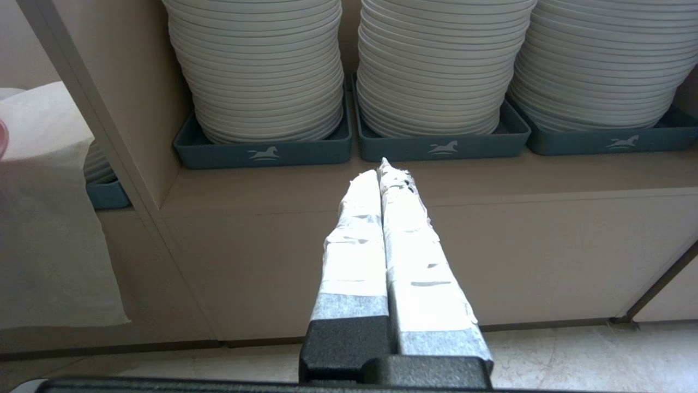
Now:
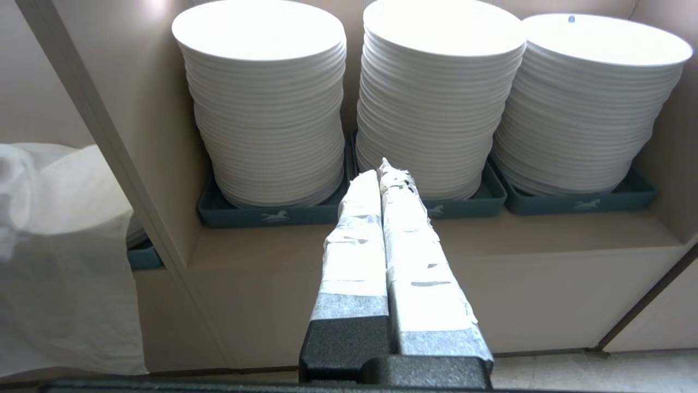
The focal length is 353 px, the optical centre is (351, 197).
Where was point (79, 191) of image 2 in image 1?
[36, 124]
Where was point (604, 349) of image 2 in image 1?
[633, 319]
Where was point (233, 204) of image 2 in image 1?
[214, 140]
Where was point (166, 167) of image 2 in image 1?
[131, 82]
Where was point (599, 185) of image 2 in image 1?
[636, 120]
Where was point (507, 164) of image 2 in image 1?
[529, 97]
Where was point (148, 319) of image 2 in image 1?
[120, 276]
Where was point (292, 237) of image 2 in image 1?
[283, 178]
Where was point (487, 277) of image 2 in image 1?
[508, 224]
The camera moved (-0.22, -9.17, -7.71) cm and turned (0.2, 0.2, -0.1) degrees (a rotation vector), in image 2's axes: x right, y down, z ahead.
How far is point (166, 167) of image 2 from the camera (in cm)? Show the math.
Same point in image 1: (131, 82)
Lens distortion: small
Without the rotation = (131, 82) rotated by (-0.2, -0.2, 0.1) degrees = (130, 83)
Shift in y = 83 − 167 = -84 px
Pixels from centre = 83 − 197 = -114 px
Depth = (focal length × move down − pixels from centre × move ahead) / shift = (353 × (-9.17) − (-114) × (-7.71)) / (-84) = (-3237.01 − 878.94) / (-84) = -4115.95 / (-84) = 49.0 cm
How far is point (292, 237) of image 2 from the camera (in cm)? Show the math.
Same point in image 1: (283, 178)
Lens distortion: small
Without the rotation = (283, 178) rotated by (-0.2, -0.2, 0.1) degrees = (282, 179)
Shift in y = 179 − 237 = -58 px
Pixels from centre = 179 − 197 = -18 px
Depth = (focal length × move down − pixels from centre × move ahead) / shift = (353 × (-9.17) − (-18) × (-7.71)) / (-58) = (-3237.01 − 138.78) / (-58) = -3375.79 / (-58) = 58.2 cm
